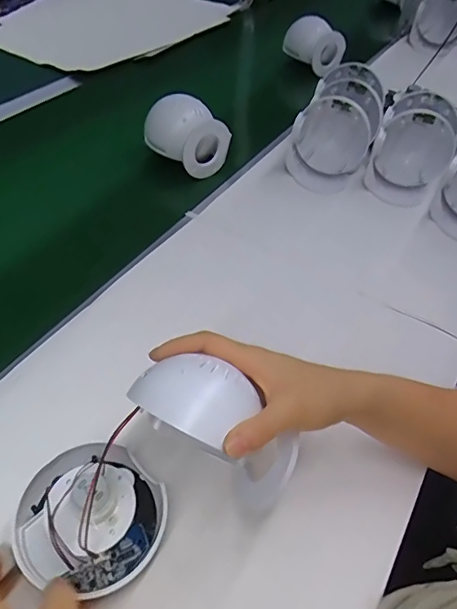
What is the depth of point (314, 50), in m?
0.933
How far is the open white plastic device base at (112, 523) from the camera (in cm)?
34.3
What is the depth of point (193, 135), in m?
0.686
